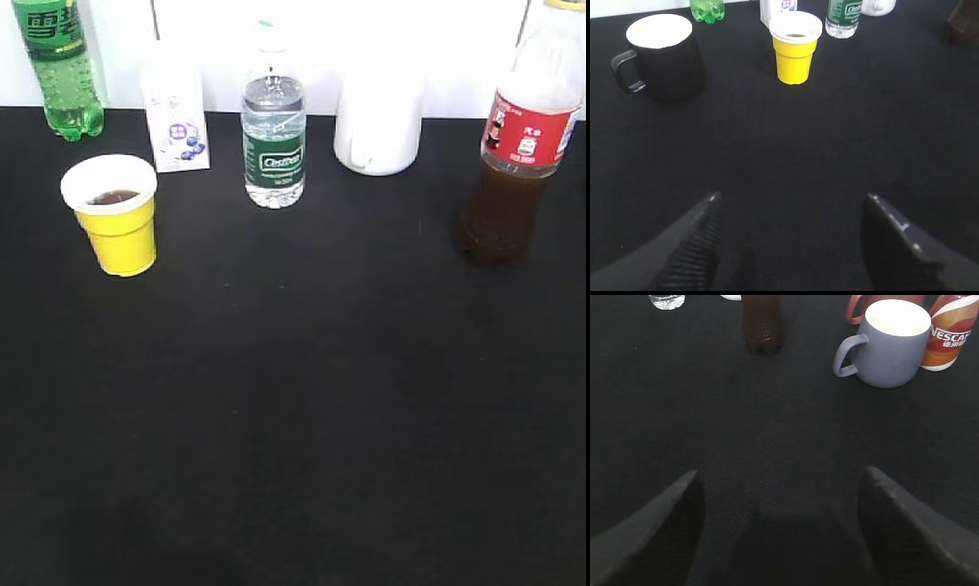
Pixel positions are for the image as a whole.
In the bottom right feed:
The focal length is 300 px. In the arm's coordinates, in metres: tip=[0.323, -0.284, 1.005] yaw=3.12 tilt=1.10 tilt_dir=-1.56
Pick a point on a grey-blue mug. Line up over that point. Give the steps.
Grey-blue mug: pixel (887, 343)
Where the gripper would land: (793, 581)
Error right in the picture ≈ 0.112 m
Error up in the picture ≈ 0.216 m
Picture right, in the arm's axes = (cos(yaw), sin(yaw)) = (cos(3.12), sin(3.12)) = (-1.000, 0.022)
Picture up, in the arm's axes = (-sin(yaw), cos(yaw)) = (-0.022, -1.000)
Move = error right · picture right + error up · picture up = 0.112 · (-1.000, 0.022) + 0.216 · (-0.022, -1.000) = (-0.117, -0.214) m
Goal = tip + move = (0.323, -0.284) + (-0.117, -0.214) = (0.206, -0.498) m
Length of the move = √((-0.117)² + (-0.214)²) = 0.244 m
Lined up before moving (within 0.02 m)? 0.244 ≥ 0.02, so no
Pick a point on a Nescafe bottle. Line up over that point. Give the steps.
Nescafe bottle: pixel (950, 335)
Where the gripper would land: (793, 581)
Error right in the picture ≈ 0.194 m
Error up in the picture ≈ 0.245 m
Picture right, in the arm's axes = (cos(yaw), sin(yaw)) = (cos(3.12), sin(3.12)) = (-1.000, 0.022)
Picture up, in the arm's axes = (-sin(yaw), cos(yaw)) = (-0.022, -1.000)
Move = error right · picture right + error up · picture up = 0.194 · (-1.000, 0.022) + 0.245 · (-0.022, -1.000) = (-0.199, -0.241) m
Goal = tip + move = (0.323, -0.284) + (-0.199, -0.241) = (0.124, -0.525) m
Length of the move = √((-0.199)² + (-0.241)²) = 0.313 m
Lined up before moving (within 0.02 m)? 0.313 ≥ 0.02, so no
